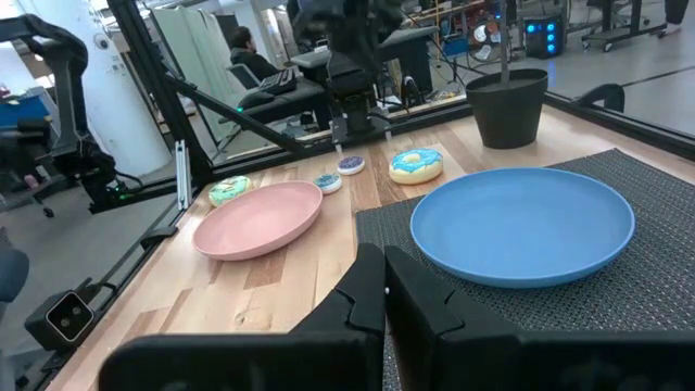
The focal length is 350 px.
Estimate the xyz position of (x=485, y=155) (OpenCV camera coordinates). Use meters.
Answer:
(0.210, -0.070, 0.548)

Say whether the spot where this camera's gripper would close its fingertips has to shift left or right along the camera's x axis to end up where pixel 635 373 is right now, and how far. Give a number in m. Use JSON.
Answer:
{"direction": "right", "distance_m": 0.020}

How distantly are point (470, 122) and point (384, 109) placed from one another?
18.6 centimetres

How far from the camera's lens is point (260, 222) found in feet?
1.753

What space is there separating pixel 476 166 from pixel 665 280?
0.283 meters

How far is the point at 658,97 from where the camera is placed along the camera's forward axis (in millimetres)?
2448

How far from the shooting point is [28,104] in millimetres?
3083

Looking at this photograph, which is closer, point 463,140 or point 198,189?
point 463,140

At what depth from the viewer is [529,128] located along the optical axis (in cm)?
53.1

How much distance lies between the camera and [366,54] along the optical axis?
0.504m

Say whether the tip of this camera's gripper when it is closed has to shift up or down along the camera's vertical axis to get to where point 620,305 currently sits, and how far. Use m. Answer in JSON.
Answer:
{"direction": "down", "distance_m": 0.061}

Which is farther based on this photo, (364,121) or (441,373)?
(364,121)

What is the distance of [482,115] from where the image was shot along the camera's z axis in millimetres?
541

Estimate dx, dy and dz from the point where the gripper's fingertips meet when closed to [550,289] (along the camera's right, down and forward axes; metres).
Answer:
(0.157, 0.056, 0.185)

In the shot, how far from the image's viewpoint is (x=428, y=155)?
1.753 ft

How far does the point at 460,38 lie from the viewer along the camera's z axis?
3.944 m

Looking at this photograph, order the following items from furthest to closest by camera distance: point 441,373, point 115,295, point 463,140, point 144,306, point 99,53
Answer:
point 99,53 > point 463,140 > point 115,295 > point 144,306 > point 441,373

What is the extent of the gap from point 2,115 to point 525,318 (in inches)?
164.98

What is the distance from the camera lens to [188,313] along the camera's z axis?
1.270ft

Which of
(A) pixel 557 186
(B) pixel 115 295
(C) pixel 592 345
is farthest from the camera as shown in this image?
(B) pixel 115 295

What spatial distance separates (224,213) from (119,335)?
0.720 ft

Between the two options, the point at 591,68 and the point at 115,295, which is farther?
the point at 591,68

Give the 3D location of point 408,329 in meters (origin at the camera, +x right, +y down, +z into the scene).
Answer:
(0.013, 0.028, 0.076)

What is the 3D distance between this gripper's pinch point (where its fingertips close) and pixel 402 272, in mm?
24

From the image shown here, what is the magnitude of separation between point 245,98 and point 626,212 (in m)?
1.076

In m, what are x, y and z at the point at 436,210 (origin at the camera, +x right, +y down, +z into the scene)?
(0.097, 0.011, 0.402)

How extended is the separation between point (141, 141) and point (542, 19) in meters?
4.275
